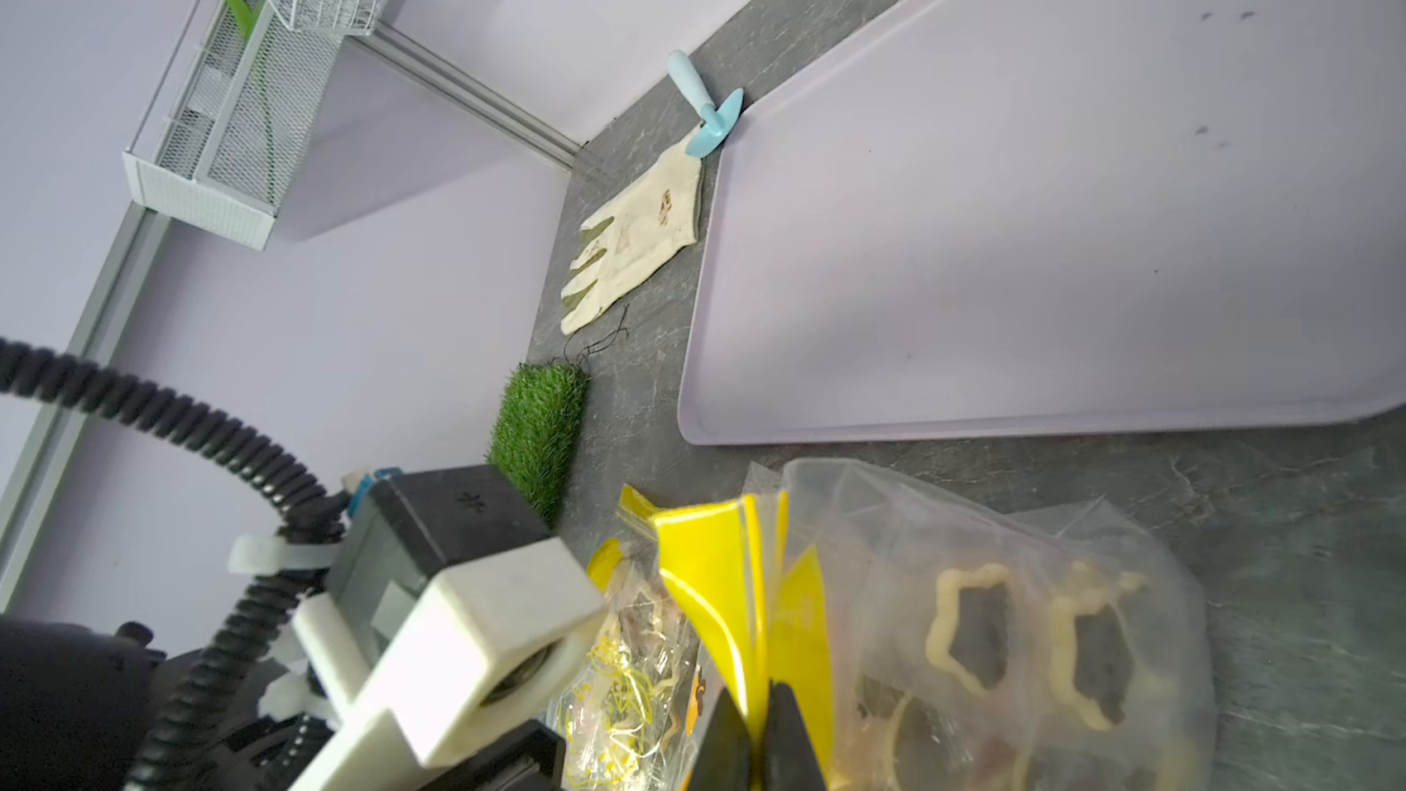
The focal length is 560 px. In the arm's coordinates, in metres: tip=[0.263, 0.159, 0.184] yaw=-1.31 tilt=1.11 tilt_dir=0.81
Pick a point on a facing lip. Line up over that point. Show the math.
Facing lip: pixel (723, 592)
Going straight down, the gripper lands at: (1091, 693)
Offset right in the image ≈ 0.008 m (measured in the arm's xy plane; from this camera angle, the point appears left of the landing spot)
Offset up in the image ≈ 0.019 m
Image right, in the arm's axes = (cos(yaw), sin(yaw)) = (cos(-1.31), sin(-1.31)) = (0.258, -0.966)
Image up, in the arm's axes = (-sin(yaw), cos(yaw)) = (0.966, 0.258)
Move = offset right × image right + offset up × image up = 0.008 × (0.258, -0.966) + 0.019 × (0.966, 0.258) = (0.020, -0.003) m
Goal = tip + move = (0.263, 0.159) + (0.020, -0.003) = (0.283, 0.156) m
Distance to move = √(0.020² + (-0.003)²) = 0.02022 m
Lined up to begin with (within 0.02 m)? 0.02022 ≥ 0.02, so no
